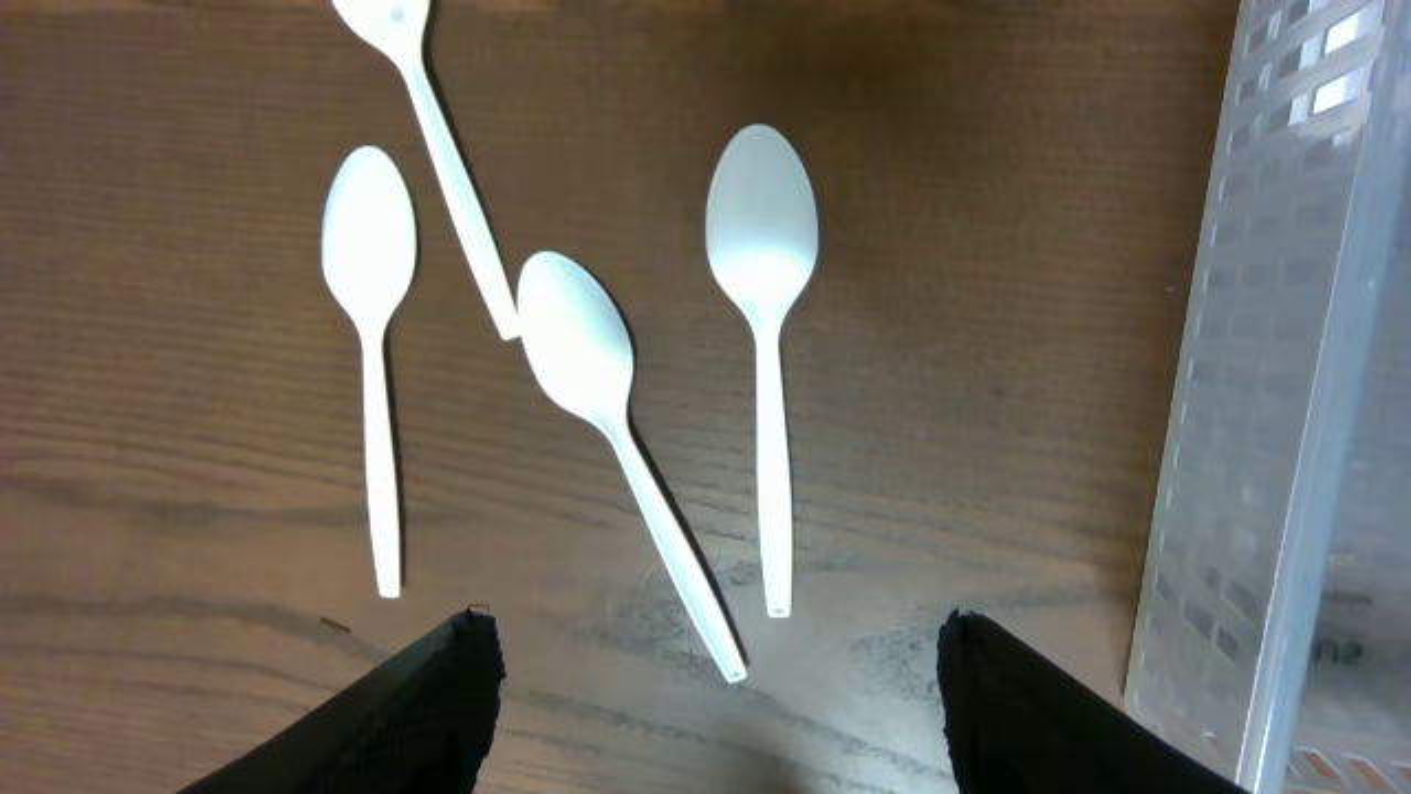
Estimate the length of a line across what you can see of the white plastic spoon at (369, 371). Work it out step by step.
Actual size ≈ 14.0 cm
Endpoints: (369, 148), (369, 521)
Apparent size = 521 − 148 = 373 px
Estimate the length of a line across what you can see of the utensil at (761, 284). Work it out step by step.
Actual size ≈ 15.0 cm
Endpoints: (761, 126), (761, 563)
Apparent size = 563 − 126 = 437 px
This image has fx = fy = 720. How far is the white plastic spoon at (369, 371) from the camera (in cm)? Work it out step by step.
Depth = focal length × actual size ÷ apparent size = 720 × 14.0 ÷ 373 = 27.0 cm
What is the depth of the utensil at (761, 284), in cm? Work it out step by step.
Depth = focal length × actual size ÷ apparent size = 720 × 15.0 ÷ 437 = 24.7 cm
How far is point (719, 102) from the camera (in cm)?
23.9
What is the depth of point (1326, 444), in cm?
14.6
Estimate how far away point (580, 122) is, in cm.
24.6
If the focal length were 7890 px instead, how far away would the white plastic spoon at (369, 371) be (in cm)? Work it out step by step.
Depth = focal length × actual size ÷ apparent size = 7890 × 14.0 ÷ 373 = 296.1 cm
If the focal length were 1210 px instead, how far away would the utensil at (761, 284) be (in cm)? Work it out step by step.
Depth = focal length × actual size ÷ apparent size = 1210 × 15.0 ÷ 437 = 41.5 cm
